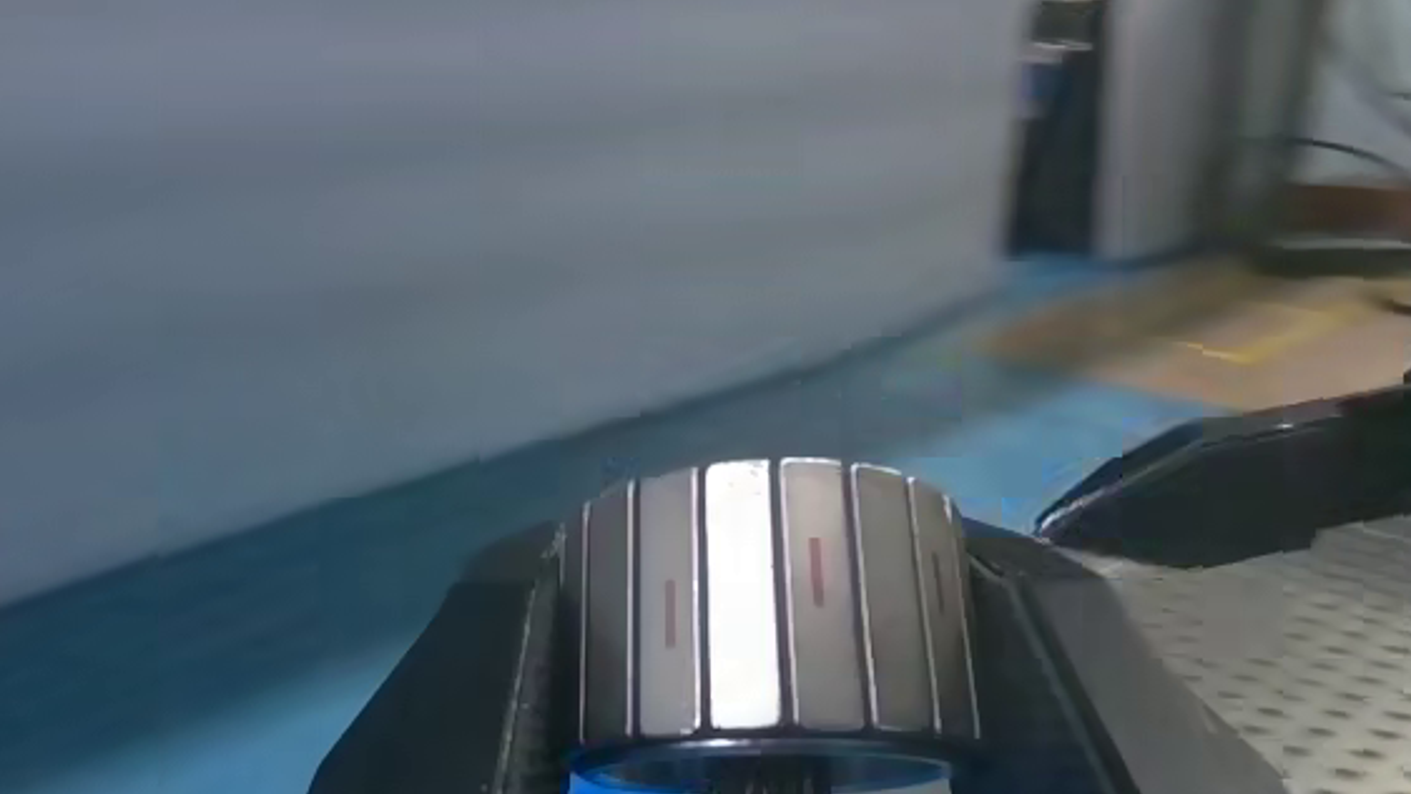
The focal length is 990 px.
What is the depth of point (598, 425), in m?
0.615
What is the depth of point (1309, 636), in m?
0.367
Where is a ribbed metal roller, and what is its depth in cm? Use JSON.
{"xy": [774, 621], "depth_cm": 7.7}
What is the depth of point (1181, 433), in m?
0.188
